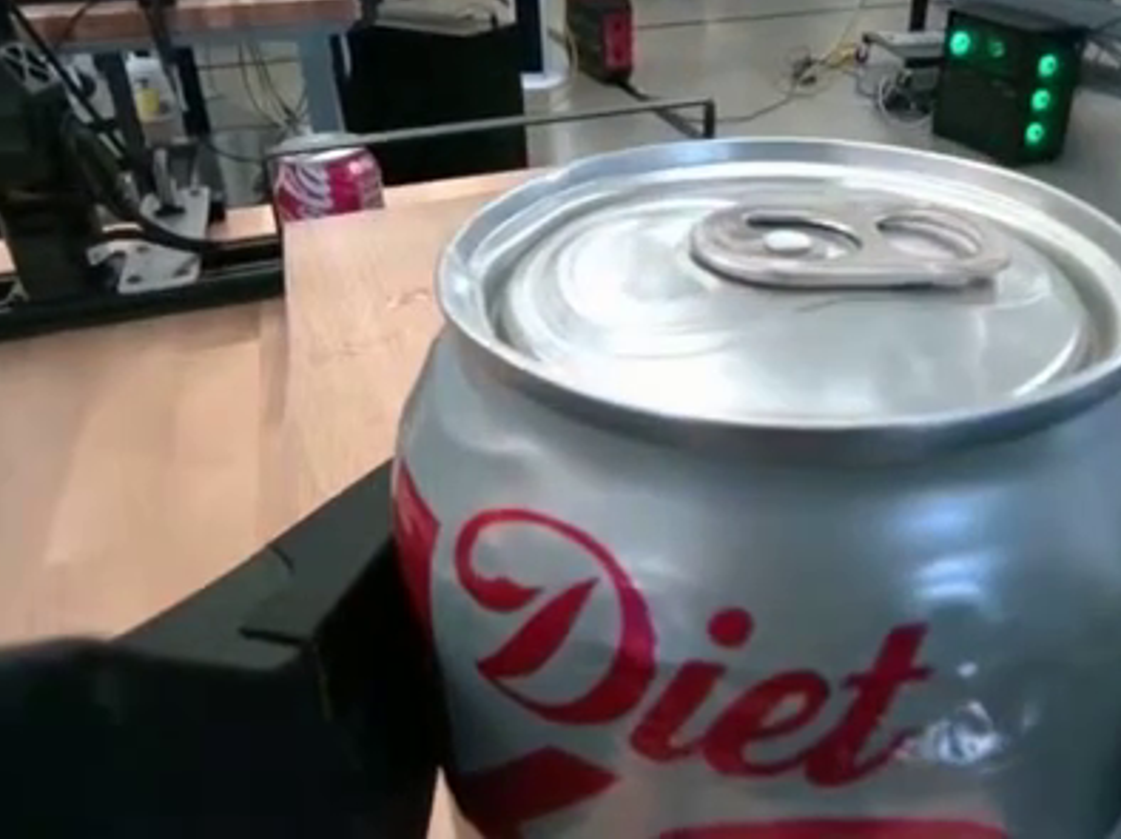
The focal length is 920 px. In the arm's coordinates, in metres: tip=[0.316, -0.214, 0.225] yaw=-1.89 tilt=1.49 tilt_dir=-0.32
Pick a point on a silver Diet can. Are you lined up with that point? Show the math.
Silver Diet can: pixel (792, 530)
Where the gripper would land if it went straight down: (745, 478)
Offset right in the picture ~ -0.003 m
Offset up in the picture ~ -0.046 m
Picture right, in the arm's axes = (cos(yaw), sin(yaw)) = (cos(-1.89), sin(-1.89)) = (-0.314, -0.949)
Picture up, in the arm's axes = (-sin(yaw), cos(yaw)) = (0.949, -0.314)
Move = offset right * picture right + offset up * picture up = -0.003 * (-0.314, -0.949) + (-0.046) * (0.949, -0.314) = (-0.043, 0.017) m
Goal = tip + move = (0.316, -0.214) + (-0.043, 0.017) = (0.273, -0.197) m
Length of the move = sqrt((-0.043)**2 + 0.017**2) = 0.046 m
Lined up (within 0.02 m)? 0.046 >= 0.02, so no
